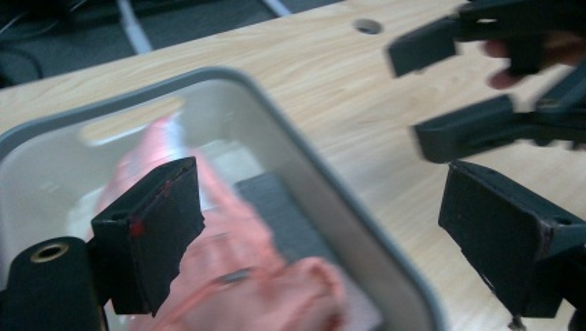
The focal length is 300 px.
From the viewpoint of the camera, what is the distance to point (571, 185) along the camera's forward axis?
0.328m

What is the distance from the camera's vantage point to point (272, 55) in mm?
431

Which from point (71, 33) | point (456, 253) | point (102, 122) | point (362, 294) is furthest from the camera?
point (71, 33)

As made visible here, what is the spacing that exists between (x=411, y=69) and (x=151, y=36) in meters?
1.584

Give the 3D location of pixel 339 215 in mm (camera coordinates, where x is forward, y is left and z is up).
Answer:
(206, -32, -34)

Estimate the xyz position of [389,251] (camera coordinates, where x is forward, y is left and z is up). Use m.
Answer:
(0.179, -0.057, -0.051)

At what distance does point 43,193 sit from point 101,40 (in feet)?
4.909

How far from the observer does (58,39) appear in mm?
1382

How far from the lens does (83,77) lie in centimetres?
37.4

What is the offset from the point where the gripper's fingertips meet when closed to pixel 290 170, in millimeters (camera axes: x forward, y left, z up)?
(129, 11, 4)

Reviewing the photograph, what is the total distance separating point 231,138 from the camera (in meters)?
0.318

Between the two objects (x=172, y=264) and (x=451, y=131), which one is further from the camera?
(x=451, y=131)

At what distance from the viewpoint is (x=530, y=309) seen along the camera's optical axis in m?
0.067

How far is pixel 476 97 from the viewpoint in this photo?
0.408 meters

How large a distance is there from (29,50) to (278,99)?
1546mm

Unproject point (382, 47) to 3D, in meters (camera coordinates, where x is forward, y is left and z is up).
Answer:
(0.464, -0.138, 0.184)

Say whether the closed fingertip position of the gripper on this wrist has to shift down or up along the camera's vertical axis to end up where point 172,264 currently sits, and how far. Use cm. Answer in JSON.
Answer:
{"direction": "down", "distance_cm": 1.9}

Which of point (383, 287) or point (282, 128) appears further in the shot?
point (282, 128)

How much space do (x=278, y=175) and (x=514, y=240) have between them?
0.684 ft

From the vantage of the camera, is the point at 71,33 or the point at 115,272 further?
the point at 71,33

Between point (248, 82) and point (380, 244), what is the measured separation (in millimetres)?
161

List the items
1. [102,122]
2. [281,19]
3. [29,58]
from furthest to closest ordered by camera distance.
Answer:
1. [29,58]
2. [281,19]
3. [102,122]

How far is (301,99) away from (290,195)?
0.161 m

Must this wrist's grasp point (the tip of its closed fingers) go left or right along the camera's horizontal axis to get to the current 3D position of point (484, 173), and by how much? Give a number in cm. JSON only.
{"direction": "right", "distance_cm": 4.5}

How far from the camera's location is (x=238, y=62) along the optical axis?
41.5 centimetres

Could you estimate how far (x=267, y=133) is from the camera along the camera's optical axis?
24.8 cm

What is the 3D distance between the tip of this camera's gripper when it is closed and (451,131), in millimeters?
69
